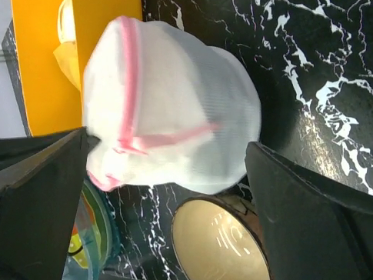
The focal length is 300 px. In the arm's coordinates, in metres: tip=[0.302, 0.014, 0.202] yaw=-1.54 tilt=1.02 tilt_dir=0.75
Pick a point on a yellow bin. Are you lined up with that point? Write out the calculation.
Yellow bin: at (82, 17)
Spot straight below the gripper: (317, 101)
Gap right in the picture ≈ -0.223 m
Gap up in the picture ≈ 0.087 m
Picture right, in the arm's axes = (cos(yaw), sin(yaw)) = (cos(-1.54), sin(-1.54)) = (0.031, -1.000)
Picture up, in the arm's axes = (-sin(yaw), cos(yaw)) = (1.000, 0.031)
Move = gap right × picture right + gap up × picture up = -0.223 × (0.031, -1.000) + 0.087 × (1.000, 0.031) = (0.080, 0.226) m
Goal = tip + move = (0.302, 0.014) + (0.080, 0.226) = (0.382, 0.240) m
Distance to move = √(0.080² + 0.226²) = 0.240 m
Lined up (within 0.02 m)? 0.240 ≥ 0.02, so no
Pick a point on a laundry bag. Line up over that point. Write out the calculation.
Laundry bag: at (171, 118)
Spot straight below the gripper: (317, 101)
Gap right in the picture ≈ -0.056 m
Gap up in the picture ≈ -0.004 m
Picture right, in the arm's axes = (cos(yaw), sin(yaw)) = (cos(-1.54), sin(-1.54)) = (0.031, -1.000)
Picture up, in the arm's axes = (-sin(yaw), cos(yaw)) = (1.000, 0.031)
Move = gap right × picture right + gap up × picture up = -0.056 × (0.031, -1.000) + (-0.004) × (1.000, 0.031) = (-0.006, 0.056) m
Goal = tip + move = (0.302, 0.014) + (-0.006, 0.056) = (0.296, 0.070) m
Distance to move = √((-0.006)² + 0.056²) = 0.056 m
Lined up before the move (within 0.02 m)? 0.056 ≥ 0.02, so no
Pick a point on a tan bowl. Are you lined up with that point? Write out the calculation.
Tan bowl: at (221, 245)
Spot straight below the gripper: (317, 101)
Gap right in the picture ≈ -0.092 m
Gap up in the picture ≈ -0.186 m
Picture right, in the arm's axes = (cos(yaw), sin(yaw)) = (cos(-1.54), sin(-1.54)) = (0.031, -1.000)
Picture up, in the arm's axes = (-sin(yaw), cos(yaw)) = (1.000, 0.031)
Move = gap right × picture right + gap up × picture up = -0.092 × (0.031, -1.000) + (-0.186) × (1.000, 0.031) = (-0.189, 0.086) m
Goal = tip + move = (0.302, 0.014) + (-0.189, 0.086) = (0.113, 0.100) m
Distance to move = √((-0.189)² + 0.086²) = 0.208 m
Lined up (within 0.02 m)? 0.208 ≥ 0.02, so no
